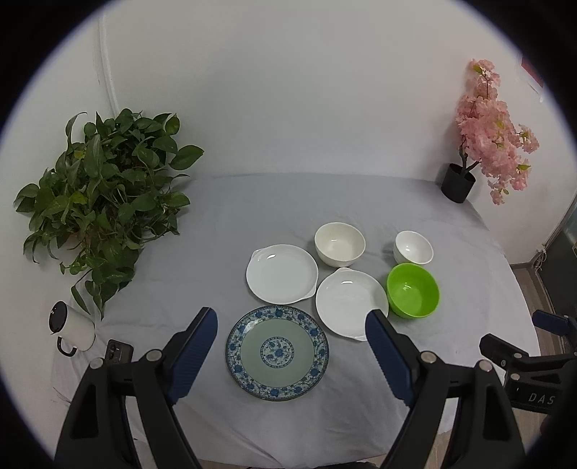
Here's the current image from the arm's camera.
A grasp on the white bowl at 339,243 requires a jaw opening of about 4.6 inches.
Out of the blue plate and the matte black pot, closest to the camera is the blue plate.
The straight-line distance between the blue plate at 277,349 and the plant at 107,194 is 19.7 inches.
